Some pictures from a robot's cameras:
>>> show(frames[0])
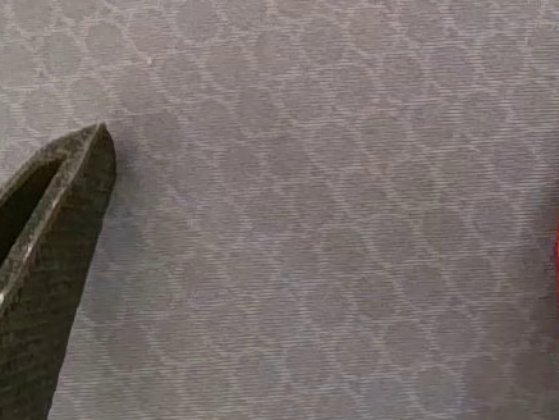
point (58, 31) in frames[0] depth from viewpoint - 13 centimeters
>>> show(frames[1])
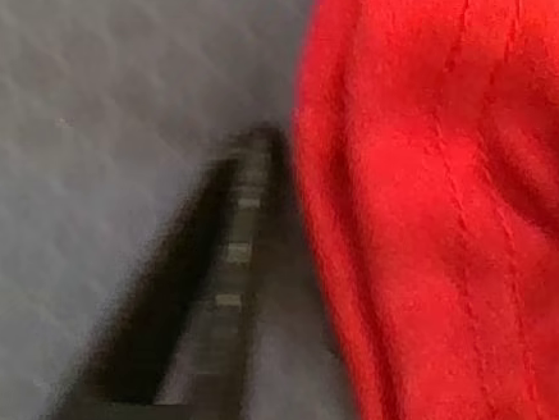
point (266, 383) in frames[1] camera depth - 13 centimeters
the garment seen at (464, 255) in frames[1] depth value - 12 centimeters
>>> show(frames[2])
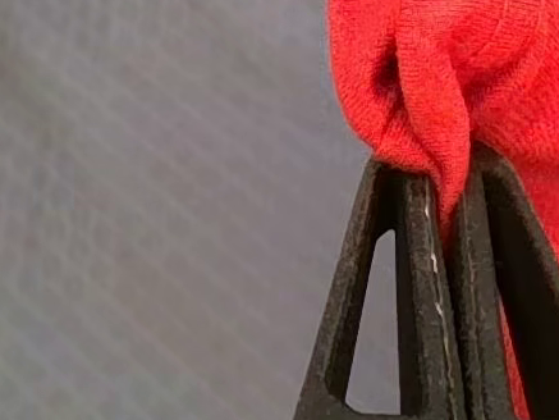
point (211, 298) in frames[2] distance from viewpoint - 20 centimeters
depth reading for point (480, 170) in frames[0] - 12 centimeters
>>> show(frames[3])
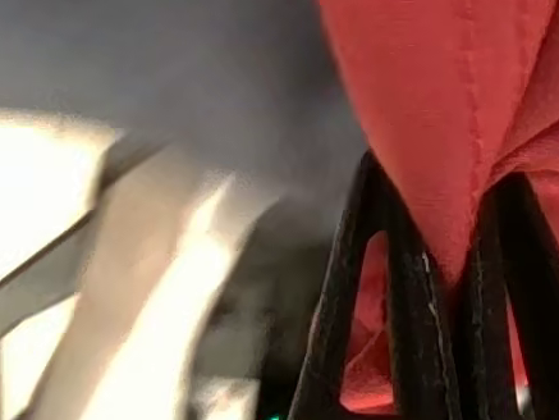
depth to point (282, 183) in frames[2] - 21 centimeters
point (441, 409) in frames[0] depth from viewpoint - 12 centimeters
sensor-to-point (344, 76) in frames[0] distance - 12 centimeters
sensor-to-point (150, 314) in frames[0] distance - 12 centimeters
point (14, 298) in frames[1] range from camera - 12 centimeters
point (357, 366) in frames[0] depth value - 12 centimeters
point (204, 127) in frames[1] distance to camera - 13 centimeters
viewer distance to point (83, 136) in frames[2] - 22 centimeters
